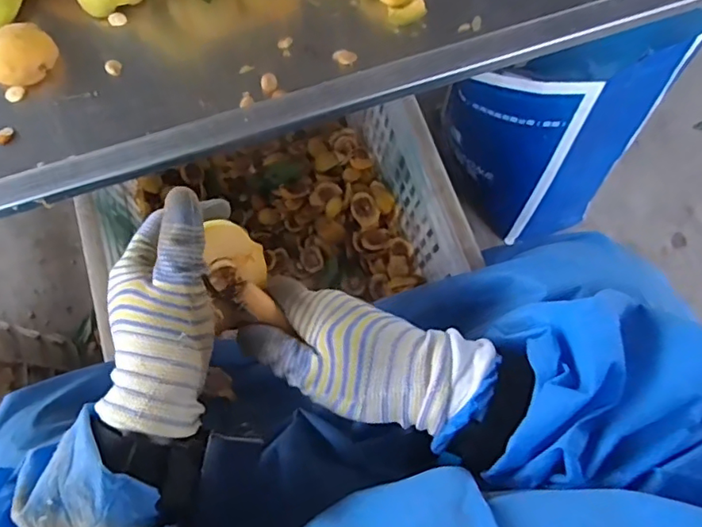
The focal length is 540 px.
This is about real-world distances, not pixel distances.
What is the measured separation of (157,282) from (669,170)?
0.779 meters

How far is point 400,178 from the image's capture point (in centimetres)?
62.9

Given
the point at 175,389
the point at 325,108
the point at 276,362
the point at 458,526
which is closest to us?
the point at 458,526

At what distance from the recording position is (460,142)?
66.1 centimetres

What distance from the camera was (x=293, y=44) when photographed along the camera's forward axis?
433mm

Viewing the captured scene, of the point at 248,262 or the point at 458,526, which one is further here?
the point at 248,262

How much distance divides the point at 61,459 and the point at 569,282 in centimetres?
32.8

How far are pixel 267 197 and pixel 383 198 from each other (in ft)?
0.533

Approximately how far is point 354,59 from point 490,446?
0.298m

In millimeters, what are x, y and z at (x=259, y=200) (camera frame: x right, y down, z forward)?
(-127, -87, 730)

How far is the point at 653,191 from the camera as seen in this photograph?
82.2cm

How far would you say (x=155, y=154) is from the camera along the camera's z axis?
1.139 ft

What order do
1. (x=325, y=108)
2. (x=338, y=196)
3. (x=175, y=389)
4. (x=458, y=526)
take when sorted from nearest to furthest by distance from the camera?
(x=458, y=526)
(x=175, y=389)
(x=325, y=108)
(x=338, y=196)

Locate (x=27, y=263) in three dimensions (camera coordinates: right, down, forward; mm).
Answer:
(-472, 0, 743)

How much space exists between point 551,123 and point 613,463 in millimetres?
361

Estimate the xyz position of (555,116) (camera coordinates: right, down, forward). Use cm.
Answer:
(19.8, -14.6, 55.2)

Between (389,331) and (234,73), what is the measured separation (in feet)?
0.793

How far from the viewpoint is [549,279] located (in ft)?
1.266

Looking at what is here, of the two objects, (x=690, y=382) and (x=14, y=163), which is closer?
(x=690, y=382)

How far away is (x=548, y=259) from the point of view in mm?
402

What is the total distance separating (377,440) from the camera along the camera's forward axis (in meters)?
0.396

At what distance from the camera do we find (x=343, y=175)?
699 millimetres
